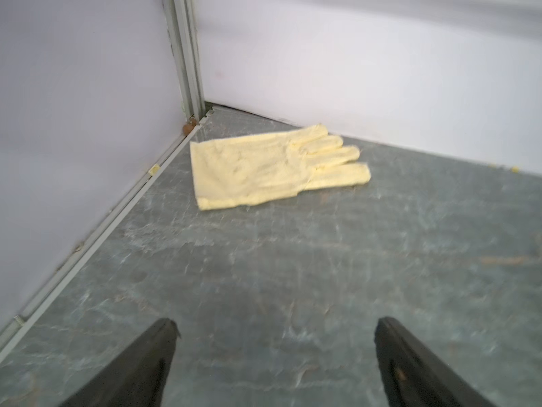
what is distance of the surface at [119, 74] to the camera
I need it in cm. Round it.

It's roughly 29 cm from the lens.

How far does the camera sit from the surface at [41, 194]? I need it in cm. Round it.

22 cm from the camera.

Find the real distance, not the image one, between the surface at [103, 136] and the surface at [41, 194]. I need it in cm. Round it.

9 cm

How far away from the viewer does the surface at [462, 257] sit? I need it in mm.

I'd estimate 262 mm.

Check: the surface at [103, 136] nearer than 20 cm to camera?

no

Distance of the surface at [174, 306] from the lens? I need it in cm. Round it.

About 21 cm.

